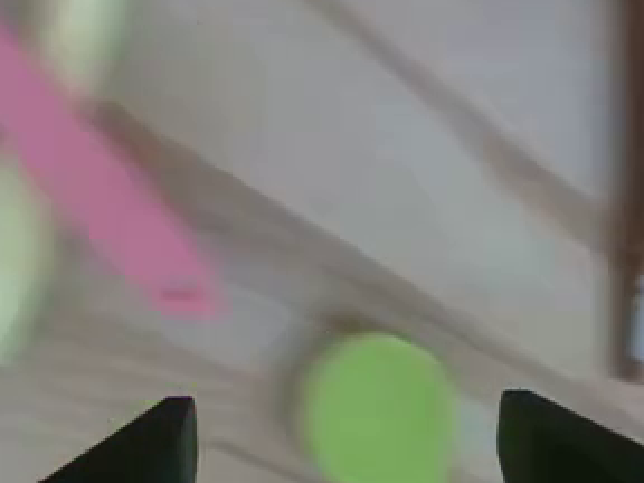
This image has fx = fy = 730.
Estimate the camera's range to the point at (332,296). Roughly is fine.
19 centimeters

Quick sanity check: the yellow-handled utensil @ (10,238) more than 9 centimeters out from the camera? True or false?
true

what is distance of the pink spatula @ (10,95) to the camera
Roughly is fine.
13 centimeters

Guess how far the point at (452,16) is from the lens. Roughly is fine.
17 centimeters

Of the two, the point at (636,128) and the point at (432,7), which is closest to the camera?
the point at (432,7)

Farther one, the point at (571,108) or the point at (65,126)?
the point at (571,108)

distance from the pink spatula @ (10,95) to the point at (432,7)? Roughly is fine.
9 centimeters

